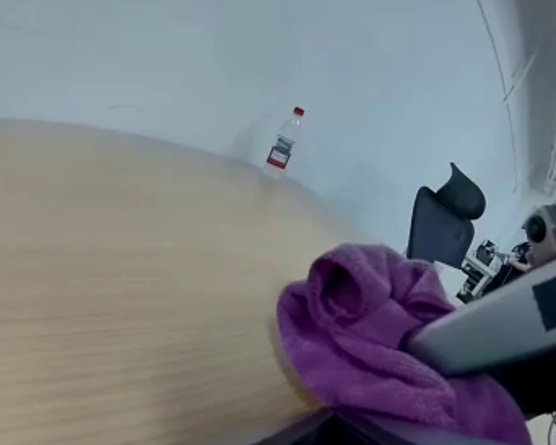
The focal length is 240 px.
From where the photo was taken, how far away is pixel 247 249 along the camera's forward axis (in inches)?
11.13

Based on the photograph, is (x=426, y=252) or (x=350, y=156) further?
(x=350, y=156)

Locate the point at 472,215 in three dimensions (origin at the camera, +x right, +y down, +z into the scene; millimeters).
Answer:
(911, -83, 957)

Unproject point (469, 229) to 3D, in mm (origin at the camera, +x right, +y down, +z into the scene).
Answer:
(935, -10, 996)

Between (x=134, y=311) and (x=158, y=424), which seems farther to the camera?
(x=134, y=311)

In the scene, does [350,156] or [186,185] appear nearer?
[186,185]

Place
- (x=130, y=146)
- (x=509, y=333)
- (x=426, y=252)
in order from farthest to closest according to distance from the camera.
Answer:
(x=426, y=252) → (x=130, y=146) → (x=509, y=333)

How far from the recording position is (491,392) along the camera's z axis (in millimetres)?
64

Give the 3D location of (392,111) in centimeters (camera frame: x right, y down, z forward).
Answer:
(53.6, -57.8, 112.6)

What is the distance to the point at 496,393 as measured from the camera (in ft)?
0.20

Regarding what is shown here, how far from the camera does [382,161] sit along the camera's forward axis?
4.140ft

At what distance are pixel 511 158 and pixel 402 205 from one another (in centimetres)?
207.4

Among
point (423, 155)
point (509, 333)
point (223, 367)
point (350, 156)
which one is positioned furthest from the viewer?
point (423, 155)

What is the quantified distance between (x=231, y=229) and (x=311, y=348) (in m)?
0.23

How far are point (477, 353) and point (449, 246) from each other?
1.11m

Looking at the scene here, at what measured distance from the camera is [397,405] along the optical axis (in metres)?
0.07

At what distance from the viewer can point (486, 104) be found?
143.6cm

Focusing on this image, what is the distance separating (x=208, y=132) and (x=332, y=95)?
498 mm

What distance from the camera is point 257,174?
786 millimetres

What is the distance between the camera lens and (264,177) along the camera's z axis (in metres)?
0.78

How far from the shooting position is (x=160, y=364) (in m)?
0.12

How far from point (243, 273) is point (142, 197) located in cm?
18.0

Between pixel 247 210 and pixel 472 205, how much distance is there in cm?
106.2
